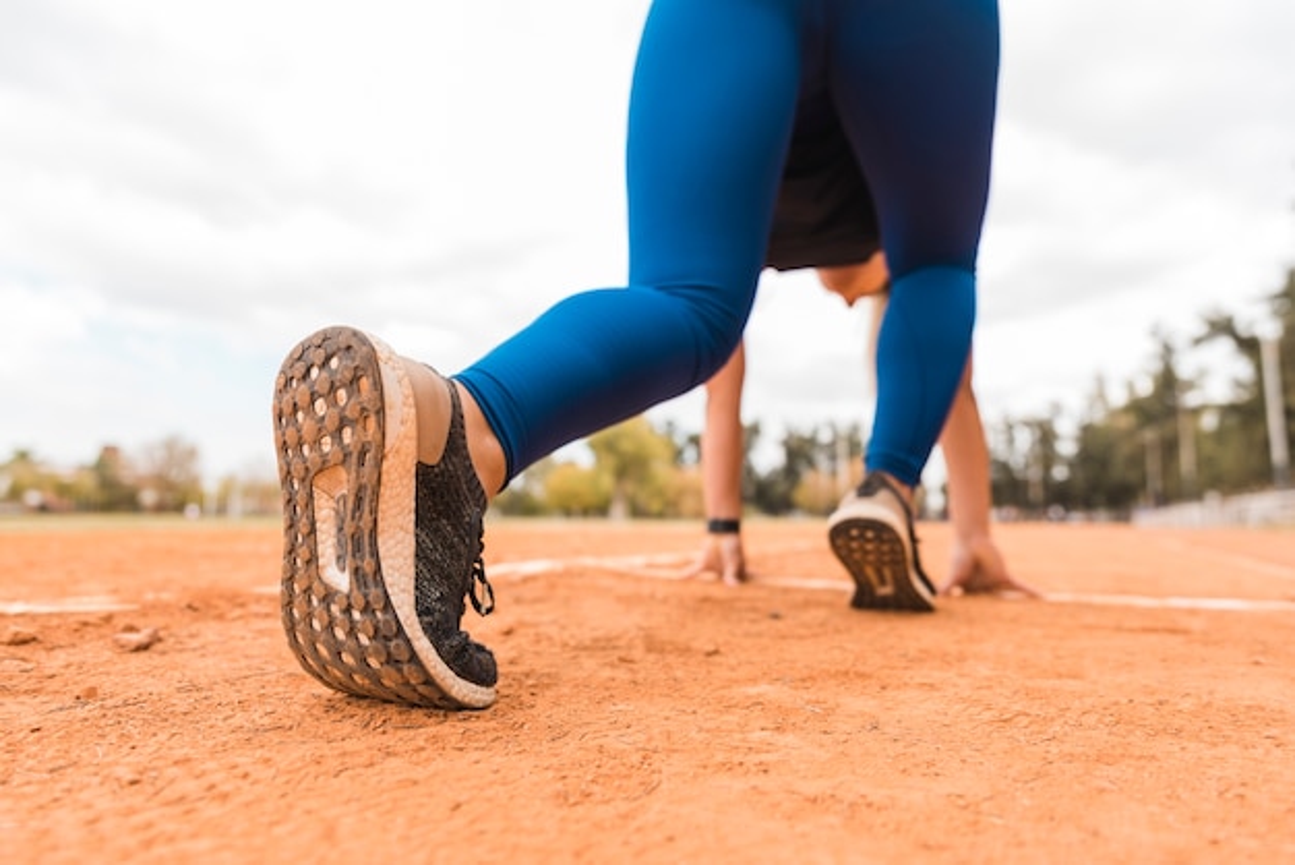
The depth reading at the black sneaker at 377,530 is 71.5 centimeters.
